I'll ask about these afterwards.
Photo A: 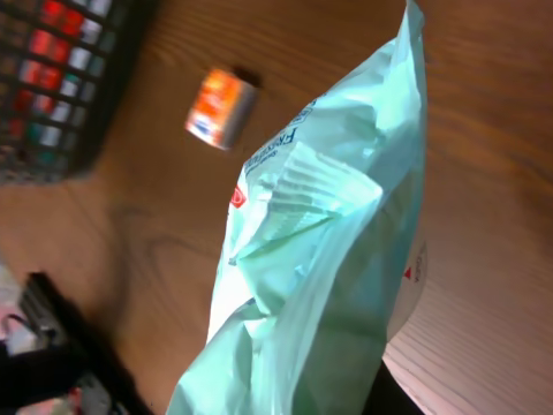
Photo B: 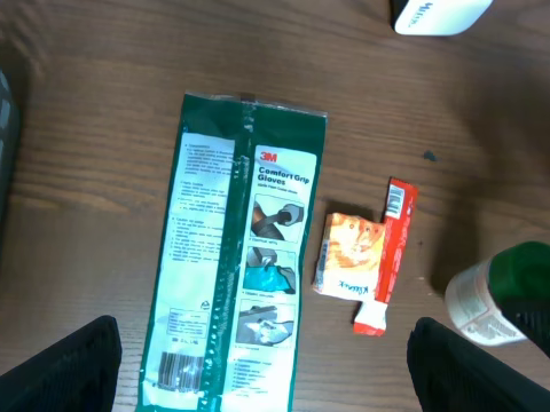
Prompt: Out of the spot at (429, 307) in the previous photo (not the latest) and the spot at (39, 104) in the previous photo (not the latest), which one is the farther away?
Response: spot at (39, 104) in the previous photo (not the latest)

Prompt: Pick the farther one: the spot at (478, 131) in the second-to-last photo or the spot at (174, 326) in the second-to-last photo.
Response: spot at (174, 326) in the second-to-last photo

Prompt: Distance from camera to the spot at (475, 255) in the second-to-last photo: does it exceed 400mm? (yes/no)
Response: no

